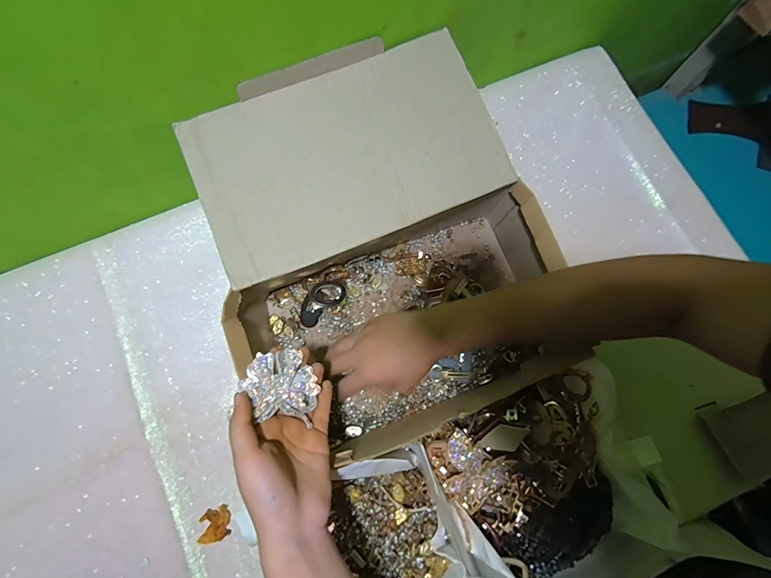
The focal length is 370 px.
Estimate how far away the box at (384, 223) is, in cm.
42.2
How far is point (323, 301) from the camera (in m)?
0.459
